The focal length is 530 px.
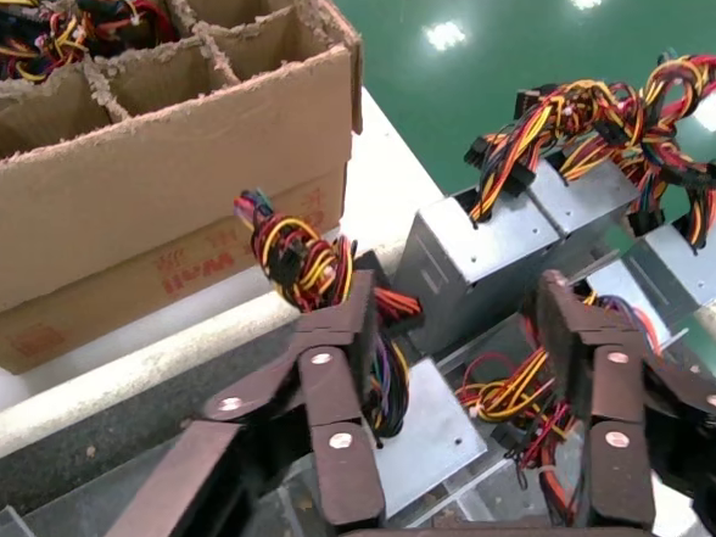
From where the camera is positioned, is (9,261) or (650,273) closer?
(650,273)

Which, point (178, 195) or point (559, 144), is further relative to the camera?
point (178, 195)

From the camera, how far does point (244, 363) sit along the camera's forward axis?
429 millimetres

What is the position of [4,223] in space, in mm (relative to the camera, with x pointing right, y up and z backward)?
(-244, 31, -401)

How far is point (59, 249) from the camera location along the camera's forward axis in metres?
0.444

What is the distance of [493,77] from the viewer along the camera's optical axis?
1891mm

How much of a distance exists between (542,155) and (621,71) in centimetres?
192.5

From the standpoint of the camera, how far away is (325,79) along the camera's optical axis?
0.453 metres

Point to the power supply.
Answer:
(420, 431)

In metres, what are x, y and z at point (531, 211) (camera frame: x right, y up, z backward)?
(0.123, 0.041, -0.365)

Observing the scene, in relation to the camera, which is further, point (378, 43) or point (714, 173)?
point (378, 43)

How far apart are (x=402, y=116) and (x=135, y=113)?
1.379 metres

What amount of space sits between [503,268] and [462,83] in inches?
66.04

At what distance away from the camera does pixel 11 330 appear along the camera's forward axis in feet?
1.696

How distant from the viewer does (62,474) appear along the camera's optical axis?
39.9 cm

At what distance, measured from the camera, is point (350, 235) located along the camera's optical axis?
2.260 feet

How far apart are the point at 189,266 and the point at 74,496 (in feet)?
0.792

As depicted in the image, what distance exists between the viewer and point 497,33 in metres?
1.998
